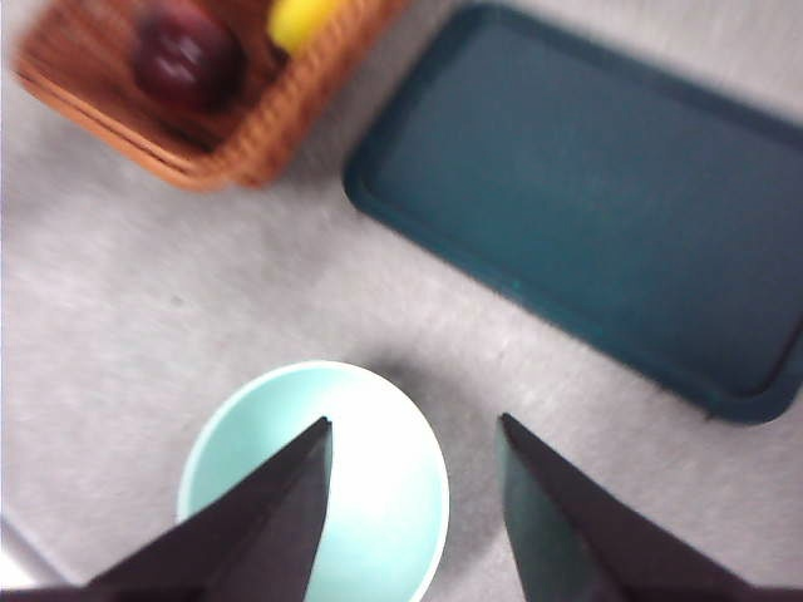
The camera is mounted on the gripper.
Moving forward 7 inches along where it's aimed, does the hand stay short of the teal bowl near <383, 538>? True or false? false
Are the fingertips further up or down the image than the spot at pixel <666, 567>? The fingertips are further up in the image.
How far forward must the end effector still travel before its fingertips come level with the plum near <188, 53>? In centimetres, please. 24.9 centimetres along the approach axis.
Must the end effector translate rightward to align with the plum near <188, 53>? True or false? false
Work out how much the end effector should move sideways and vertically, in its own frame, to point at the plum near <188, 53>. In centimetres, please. The gripper should go 12.7 centimetres left and 8.6 centimetres up.
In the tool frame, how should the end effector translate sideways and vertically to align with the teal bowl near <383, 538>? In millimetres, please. Go 15 millimetres left and 141 millimetres down.
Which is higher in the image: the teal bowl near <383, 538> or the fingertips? In the image, the fingertips appear higher than the teal bowl near <383, 538>.
